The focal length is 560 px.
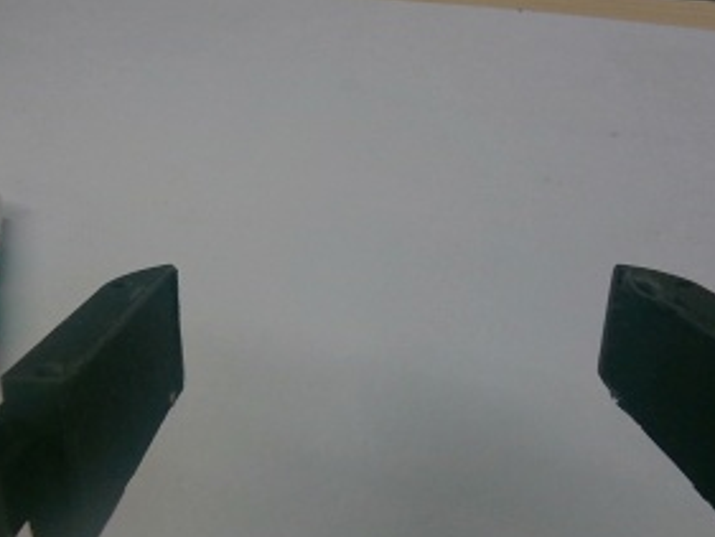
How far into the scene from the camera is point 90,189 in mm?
265

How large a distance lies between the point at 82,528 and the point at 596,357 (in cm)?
17.7

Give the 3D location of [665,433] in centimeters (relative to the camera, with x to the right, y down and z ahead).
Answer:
(4.7, 2.5, 8.7)

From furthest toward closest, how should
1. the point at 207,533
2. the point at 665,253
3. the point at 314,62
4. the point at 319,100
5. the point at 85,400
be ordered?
the point at 314,62 → the point at 319,100 → the point at 665,253 → the point at 207,533 → the point at 85,400

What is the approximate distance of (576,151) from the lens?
26.8cm

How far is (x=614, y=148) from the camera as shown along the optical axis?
0.269 m

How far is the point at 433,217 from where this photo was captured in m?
0.243

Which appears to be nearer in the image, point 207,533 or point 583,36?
point 207,533

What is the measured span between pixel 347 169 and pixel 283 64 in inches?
4.24

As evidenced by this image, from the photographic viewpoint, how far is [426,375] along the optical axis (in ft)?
0.638

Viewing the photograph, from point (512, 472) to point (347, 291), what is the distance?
0.088 meters

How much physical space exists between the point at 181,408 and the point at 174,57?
246mm

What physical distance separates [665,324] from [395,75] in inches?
10.42

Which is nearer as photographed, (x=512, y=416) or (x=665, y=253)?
(x=512, y=416)

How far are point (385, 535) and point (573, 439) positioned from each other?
67mm

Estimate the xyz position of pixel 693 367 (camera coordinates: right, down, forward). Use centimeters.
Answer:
(4.8, 1.4, 8.0)

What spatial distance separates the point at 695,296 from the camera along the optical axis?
0.280 ft

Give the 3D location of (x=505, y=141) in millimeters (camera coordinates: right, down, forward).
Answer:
(73, -63, 276)

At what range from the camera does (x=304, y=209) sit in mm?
249

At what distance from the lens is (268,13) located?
0.379 metres

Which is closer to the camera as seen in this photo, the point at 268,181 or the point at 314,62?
the point at 268,181

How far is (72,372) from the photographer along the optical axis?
59 mm

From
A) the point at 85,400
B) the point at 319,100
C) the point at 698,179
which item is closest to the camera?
the point at 85,400
